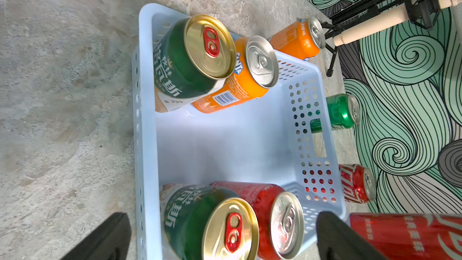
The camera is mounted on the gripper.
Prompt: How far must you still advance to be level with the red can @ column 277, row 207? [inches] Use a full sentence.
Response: For the fingertips to be even with the red can @ column 277, row 207, the arm must advance 2.5 inches.

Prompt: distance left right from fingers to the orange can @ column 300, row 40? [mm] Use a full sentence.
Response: The off-center distance of the orange can @ column 300, row 40 from the gripper centerline is 130 millimetres to the right.

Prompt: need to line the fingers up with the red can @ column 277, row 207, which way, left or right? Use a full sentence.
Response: From the hand's current position, the red can @ column 277, row 207 is to the right.

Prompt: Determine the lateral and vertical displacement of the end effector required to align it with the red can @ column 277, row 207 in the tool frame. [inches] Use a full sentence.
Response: The in-plane displacement from the gripper axis to the red can @ column 277, row 207 amounts to 2.0 inches to the right and 2.8 inches down.

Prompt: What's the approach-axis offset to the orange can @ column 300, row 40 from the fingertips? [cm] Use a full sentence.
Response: Moving straight along its axis, the tool tip reaches the level of the orange can @ column 300, row 40 after 27.5 centimetres.

